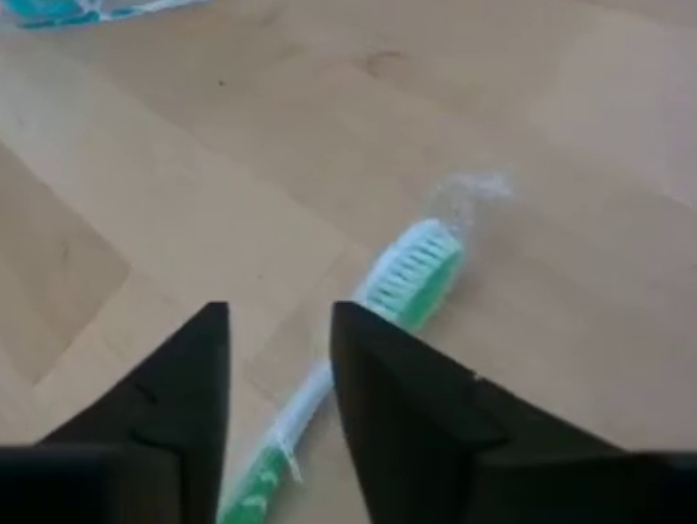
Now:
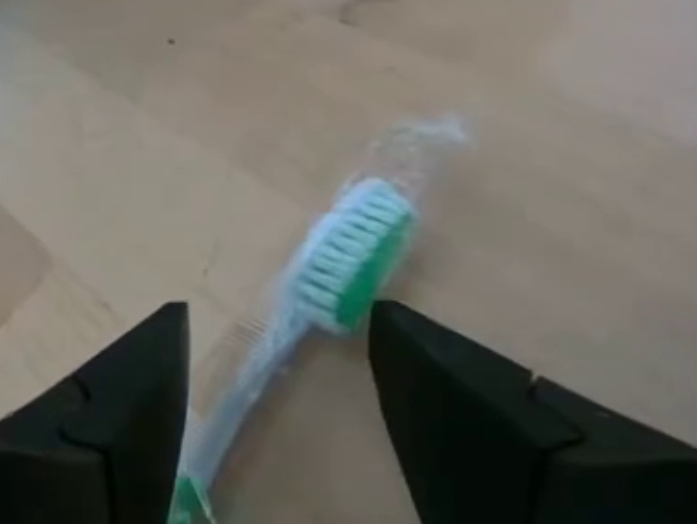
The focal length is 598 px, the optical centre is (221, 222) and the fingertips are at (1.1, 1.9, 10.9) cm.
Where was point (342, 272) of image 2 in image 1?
[403, 296]
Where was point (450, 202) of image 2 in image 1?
[487, 244]
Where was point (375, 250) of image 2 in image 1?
[429, 279]
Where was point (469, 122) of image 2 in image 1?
[508, 178]
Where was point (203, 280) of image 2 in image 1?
[265, 292]
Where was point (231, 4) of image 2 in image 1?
[273, 52]
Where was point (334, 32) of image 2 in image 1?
[367, 85]
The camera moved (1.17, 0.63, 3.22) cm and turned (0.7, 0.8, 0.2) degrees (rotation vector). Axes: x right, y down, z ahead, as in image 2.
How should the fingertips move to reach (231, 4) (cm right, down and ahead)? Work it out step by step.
In image 1: (273, 52)
Lens distortion: small
Corrected for the turn = (273, 52) rotated by (-0.7, -0.8, -0.2) degrees = (264, 60)
Shift in y = 60 - 4 = 56 px
Pixels from centre = 60 - 222 = -162 px
Depth = (focal length · move down - pixels from centre · move ahead) / shift = (598 · 0.63 - (-162) · 3.22) / 56 = (376.74 - (-521.64)) / 56 = 898.38 / 56 = 16.0 cm
Right of the camera = (x - centre x) · depth / focal length = (231 - 221) · 16.0 / 598 = 0.3 cm
Down from the camera = (y - centre y) · depth / focal length = (4 - 222) · 16.0 / 598 = -5.8 cm
Offset = (right, down, depth) - fingertips = (0.3, -5.8, 16.0) - (1.1, 1.9, 10.9) = (-0.8, -7.7, 5.1) cm
Between the fingers? no
